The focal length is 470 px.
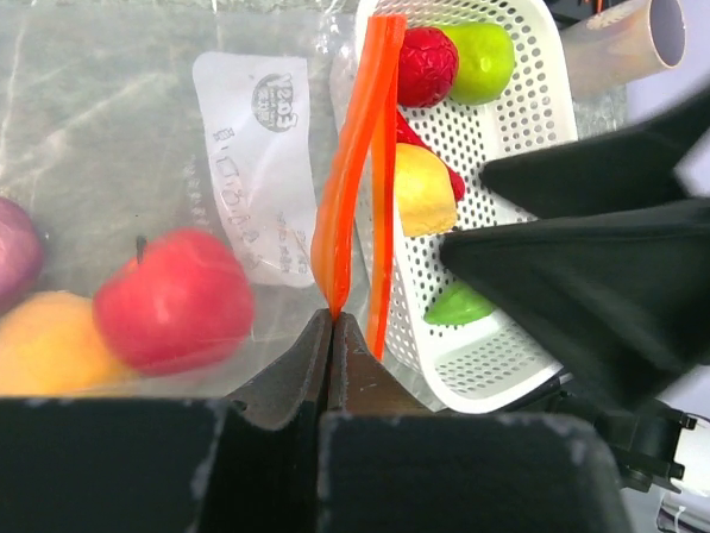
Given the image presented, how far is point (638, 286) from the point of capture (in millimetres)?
133

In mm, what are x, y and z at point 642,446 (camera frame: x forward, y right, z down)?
(445, 279, 174)

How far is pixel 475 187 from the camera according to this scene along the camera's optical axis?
48.9 cm

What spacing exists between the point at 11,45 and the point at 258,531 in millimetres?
343

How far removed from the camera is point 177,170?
1.090ft

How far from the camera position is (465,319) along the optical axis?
43.7cm

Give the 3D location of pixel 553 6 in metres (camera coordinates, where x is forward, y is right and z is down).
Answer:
(0.560, 0.242, -0.316)

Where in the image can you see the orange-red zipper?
(349, 157)

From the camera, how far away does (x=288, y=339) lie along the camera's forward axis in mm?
380

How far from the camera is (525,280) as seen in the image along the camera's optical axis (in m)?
0.15

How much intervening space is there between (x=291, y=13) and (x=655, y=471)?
1.710 ft

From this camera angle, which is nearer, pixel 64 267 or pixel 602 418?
pixel 64 267

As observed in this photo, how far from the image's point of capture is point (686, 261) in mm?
123

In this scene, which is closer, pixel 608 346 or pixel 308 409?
pixel 308 409

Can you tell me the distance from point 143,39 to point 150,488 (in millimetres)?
361

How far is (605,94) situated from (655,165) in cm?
52.1

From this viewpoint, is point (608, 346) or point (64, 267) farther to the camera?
point (64, 267)

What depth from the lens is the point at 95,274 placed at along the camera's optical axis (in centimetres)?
30.4
